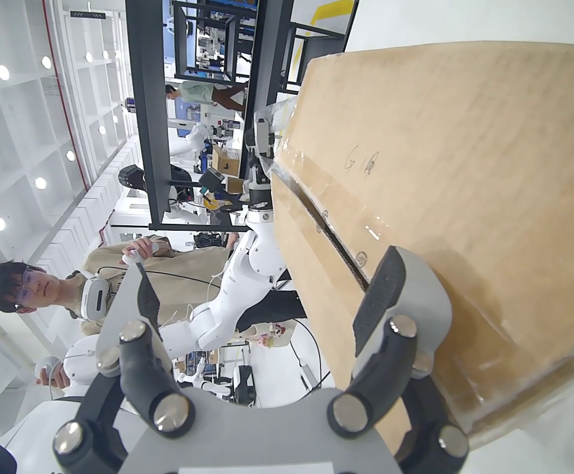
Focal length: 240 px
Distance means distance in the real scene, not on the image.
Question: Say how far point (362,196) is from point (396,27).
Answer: 14.8in

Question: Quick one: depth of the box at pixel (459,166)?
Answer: 3.9in

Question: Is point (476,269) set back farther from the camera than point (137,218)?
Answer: no

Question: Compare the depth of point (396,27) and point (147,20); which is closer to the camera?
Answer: point (396,27)

